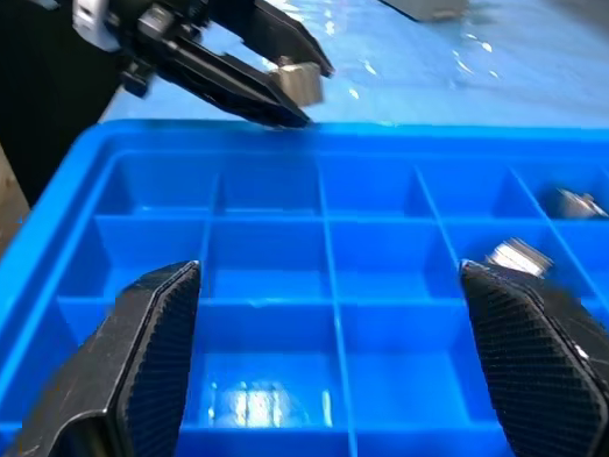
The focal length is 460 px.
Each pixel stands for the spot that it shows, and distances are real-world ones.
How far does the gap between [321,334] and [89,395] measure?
0.136 metres

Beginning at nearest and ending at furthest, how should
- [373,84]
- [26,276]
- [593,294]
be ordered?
[26,276] < [593,294] < [373,84]

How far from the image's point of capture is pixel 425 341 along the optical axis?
0.638 feet

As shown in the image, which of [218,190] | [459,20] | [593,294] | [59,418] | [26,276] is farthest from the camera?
[459,20]

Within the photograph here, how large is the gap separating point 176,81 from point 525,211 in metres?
0.185

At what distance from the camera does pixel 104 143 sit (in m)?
0.229

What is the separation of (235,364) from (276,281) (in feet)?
0.148

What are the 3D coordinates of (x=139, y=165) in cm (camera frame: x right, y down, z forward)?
(-8.8, -3.3, 23.9)

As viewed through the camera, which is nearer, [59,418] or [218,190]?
[59,418]

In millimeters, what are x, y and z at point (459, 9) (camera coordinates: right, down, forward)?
(195, -277, 586)

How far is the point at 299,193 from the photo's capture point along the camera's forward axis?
9.87 inches

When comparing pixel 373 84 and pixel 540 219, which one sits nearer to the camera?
pixel 540 219

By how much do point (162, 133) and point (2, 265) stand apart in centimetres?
10.4

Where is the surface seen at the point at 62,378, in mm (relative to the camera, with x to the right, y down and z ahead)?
(-34, 21, 62)

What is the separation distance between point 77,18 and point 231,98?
0.078 m

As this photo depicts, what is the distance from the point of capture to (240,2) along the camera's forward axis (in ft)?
0.804

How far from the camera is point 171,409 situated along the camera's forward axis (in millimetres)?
78

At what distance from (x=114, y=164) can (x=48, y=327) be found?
0.325ft

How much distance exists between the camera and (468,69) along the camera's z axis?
0.461m

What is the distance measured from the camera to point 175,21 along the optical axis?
20.3 centimetres

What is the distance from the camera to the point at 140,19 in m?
0.196

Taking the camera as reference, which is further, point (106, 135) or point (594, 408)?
point (106, 135)

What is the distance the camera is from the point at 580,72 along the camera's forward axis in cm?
46.7
